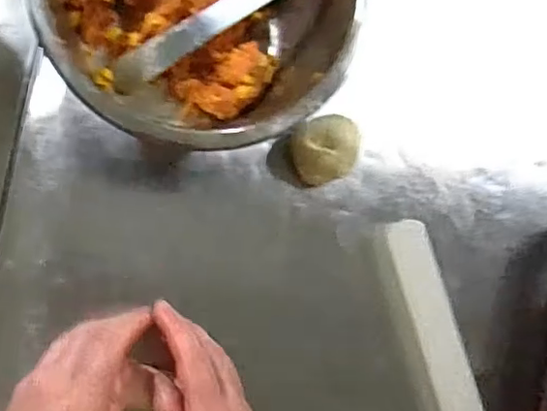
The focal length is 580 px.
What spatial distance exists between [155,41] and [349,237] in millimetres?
203

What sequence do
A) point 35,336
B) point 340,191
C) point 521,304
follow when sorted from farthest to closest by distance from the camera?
point 521,304 → point 340,191 → point 35,336

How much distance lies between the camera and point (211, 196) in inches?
17.12

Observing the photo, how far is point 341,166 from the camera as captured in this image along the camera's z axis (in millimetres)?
441

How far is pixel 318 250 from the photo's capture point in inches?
18.14

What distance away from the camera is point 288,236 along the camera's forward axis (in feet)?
1.495

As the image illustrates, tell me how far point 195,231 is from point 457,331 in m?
0.198

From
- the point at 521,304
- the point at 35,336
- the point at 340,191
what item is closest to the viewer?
the point at 35,336

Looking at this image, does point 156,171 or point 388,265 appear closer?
point 156,171

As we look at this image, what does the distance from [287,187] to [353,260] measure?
0.243ft

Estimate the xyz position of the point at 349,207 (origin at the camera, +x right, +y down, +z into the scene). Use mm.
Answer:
(51, 2, 456)

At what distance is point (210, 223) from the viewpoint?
438 mm

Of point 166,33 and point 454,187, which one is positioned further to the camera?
point 454,187

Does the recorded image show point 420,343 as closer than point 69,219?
No

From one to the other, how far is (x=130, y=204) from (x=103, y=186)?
0.024 metres

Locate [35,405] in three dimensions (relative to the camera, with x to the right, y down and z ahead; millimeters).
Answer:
(-143, 122, 326)

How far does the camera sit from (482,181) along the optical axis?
1.599ft

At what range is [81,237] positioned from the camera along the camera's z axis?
0.401m

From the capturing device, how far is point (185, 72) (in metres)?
0.413

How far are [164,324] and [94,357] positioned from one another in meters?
0.050

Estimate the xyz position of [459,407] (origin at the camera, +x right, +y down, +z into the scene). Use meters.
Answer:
(0.126, 0.145, 0.456)

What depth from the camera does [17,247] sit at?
384mm

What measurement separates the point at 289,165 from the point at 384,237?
0.088 metres
